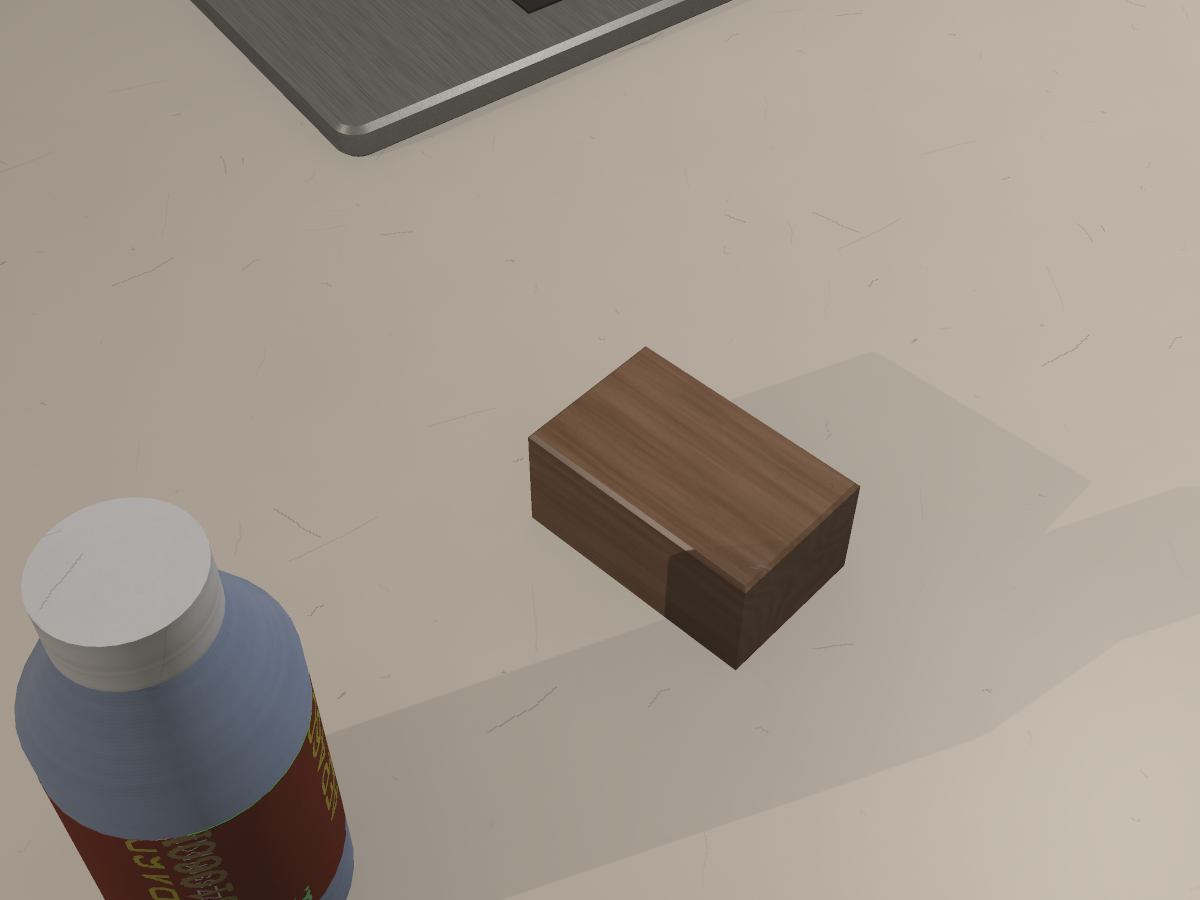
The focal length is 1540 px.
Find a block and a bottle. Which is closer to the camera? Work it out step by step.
Block: at (691, 504), depth ≈ 35.5 cm
Bottle: at (175, 716), depth ≈ 25.3 cm
Depths: 25.3 < 35.5
Closer to the camera: bottle
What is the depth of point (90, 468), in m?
0.41
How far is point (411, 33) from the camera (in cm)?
51.5
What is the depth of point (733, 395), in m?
0.42
